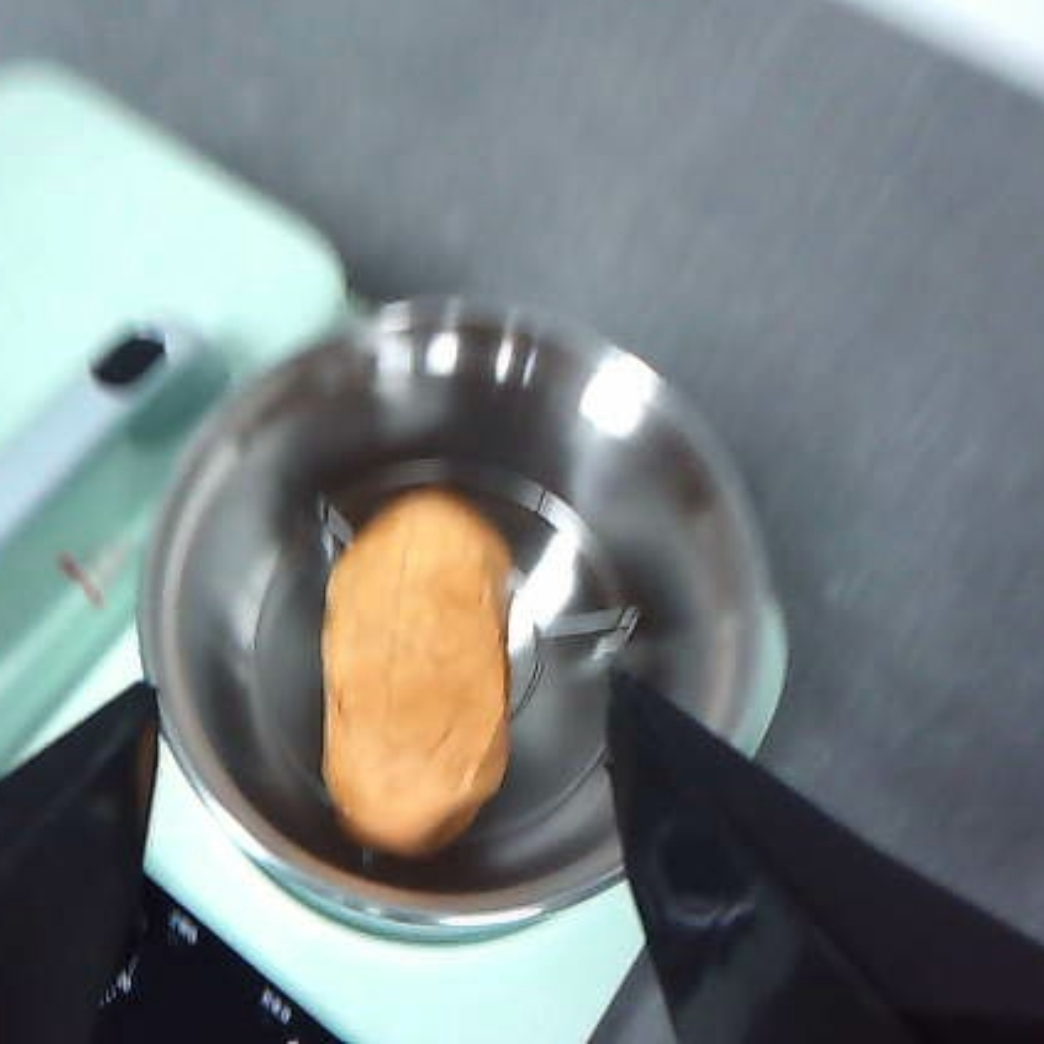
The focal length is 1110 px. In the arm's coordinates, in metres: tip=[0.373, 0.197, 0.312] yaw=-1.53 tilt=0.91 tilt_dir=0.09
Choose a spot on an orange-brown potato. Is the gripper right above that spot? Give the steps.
Orange-brown potato: at (418, 667)
Going straight down, the gripper lands at: (410, 913)
Offset right in the picture ≈ 0.002 m
Offset up in the picture ≈ 0.056 m
Picture right, in the arm's axes = (cos(yaw), sin(yaw)) = (cos(-1.53), sin(-1.53)) = (0.041, -0.999)
Picture up, in the arm's axes = (-sin(yaw), cos(yaw)) = (0.999, 0.041)
Move = offset right · picture right + offset up · picture up = 0.002 · (0.041, -0.999) + 0.056 · (0.999, 0.041) = (0.056, 0.000) m
New position = tip + move = (0.373, 0.197) + (0.056, 0.000) = (0.429, 0.197) m
Length of the move = √(0.056² + 0.000²) = 0.056 m
Lined up (within 0.02 m)? 0.056 ≥ 0.02, so no
